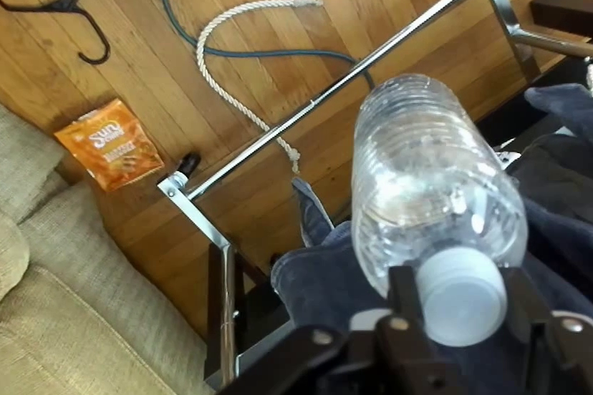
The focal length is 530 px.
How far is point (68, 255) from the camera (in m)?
0.86
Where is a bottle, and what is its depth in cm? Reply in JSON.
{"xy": [437, 222], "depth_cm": 18.0}
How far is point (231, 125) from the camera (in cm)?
106.0
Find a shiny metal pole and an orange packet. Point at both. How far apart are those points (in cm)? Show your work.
Shiny metal pole: at (409, 31), depth ~ 96.4 cm
Orange packet: at (104, 138), depth ~ 100.7 cm
Gap in the image plane ~ 61.0 cm
Depth gap = 100.7 - 96.4 = 4.3 cm
Straight-line distance = sqrt(gap in the image plane**2 + depth gap**2) = sqrt(61.0**2 + 4.3**2) = 61.2 cm
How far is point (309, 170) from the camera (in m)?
1.14
